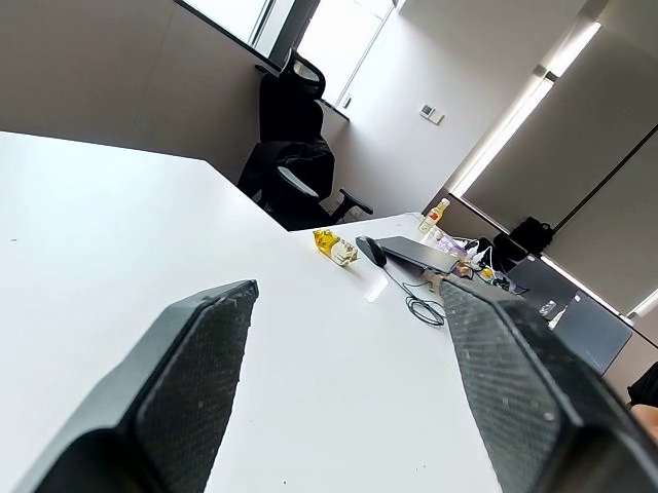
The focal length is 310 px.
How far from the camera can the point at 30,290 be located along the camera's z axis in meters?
0.239

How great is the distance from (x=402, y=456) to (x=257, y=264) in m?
0.302

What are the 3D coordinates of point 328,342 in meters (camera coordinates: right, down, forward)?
(-0.015, 0.099, 0.406)

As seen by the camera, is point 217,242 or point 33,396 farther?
point 217,242

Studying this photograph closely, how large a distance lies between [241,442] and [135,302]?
157 mm

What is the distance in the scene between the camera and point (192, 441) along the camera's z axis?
0.209ft

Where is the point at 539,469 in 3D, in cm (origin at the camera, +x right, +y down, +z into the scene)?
(3.4, 3.5, 5.4)

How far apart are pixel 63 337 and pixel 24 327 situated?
2.4cm

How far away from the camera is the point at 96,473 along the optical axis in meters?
0.047

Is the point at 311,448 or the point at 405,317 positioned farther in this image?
the point at 405,317

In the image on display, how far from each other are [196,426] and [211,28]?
4.579 feet

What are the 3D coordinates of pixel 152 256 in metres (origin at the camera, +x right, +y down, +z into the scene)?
(-0.206, -0.012, 0.343)

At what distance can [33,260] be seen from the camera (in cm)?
26.0

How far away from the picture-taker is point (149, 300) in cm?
29.7

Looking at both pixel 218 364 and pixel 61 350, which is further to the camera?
pixel 61 350

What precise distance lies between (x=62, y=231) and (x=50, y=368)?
0.156m

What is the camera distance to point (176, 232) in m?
0.400

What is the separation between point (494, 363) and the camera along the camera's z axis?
0.068 meters

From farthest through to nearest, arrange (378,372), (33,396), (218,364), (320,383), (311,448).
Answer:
1. (378,372)
2. (320,383)
3. (311,448)
4. (33,396)
5. (218,364)

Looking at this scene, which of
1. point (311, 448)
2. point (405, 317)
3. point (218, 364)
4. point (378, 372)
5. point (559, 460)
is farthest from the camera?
point (405, 317)

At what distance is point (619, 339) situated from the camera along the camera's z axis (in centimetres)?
75.3

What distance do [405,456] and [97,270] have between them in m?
0.356

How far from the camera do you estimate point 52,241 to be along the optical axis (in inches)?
11.20
